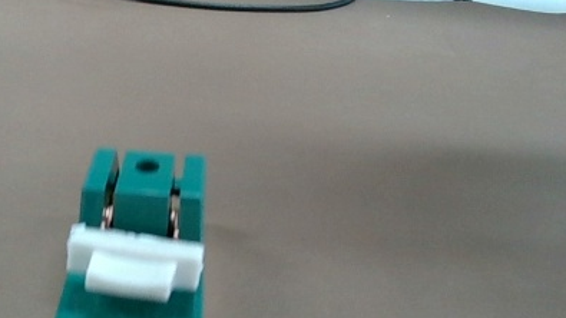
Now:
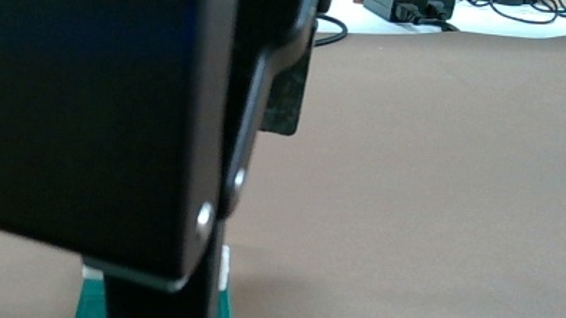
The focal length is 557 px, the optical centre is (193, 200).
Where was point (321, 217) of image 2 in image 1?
[304, 202]
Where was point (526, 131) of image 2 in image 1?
[519, 119]
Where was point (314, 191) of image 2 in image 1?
[301, 174]
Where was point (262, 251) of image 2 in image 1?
[244, 235]
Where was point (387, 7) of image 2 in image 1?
out of view
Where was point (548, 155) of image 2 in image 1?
[535, 148]
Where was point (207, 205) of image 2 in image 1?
moved
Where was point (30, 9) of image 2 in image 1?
moved
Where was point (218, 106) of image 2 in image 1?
moved
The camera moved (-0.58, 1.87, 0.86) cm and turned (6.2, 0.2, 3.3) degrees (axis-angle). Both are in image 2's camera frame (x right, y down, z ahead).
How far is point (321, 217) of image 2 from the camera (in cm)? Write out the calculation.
Same point in image 1: (304, 202)
Lens distortion: small
Without the rotation = (304, 202) rotated by (-6.2, -0.2, -3.3) degrees = (304, 256)
Shift in y = 256 - 217 = 39 px
Pixels from centre = 256 - 200 = 56 px
Depth = (focal length * move down - pixels from centre * move ahead) / shift = (557 * 1.87 - 56 * 0.86) / 39 = (1041.59 - 48.16) / 39 = 993.43 / 39 = 25.5 cm
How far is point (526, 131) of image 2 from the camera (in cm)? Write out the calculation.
Same point in image 1: (519, 119)
Lens distortion: small
Without the rotation = (519, 119) rotated by (-6.2, -0.2, -3.3) degrees = (509, 162)
Shift in y = 162 - 131 = 31 px
Pixels from centre = 162 - 200 = -38 px
Depth = (focal length * move down - pixels from centre * move ahead) / shift = (557 * 1.87 - (-38) * 0.86) / 31 = (1041.59 - (-32.68)) / 31 = 1074.27 / 31 = 34.7 cm
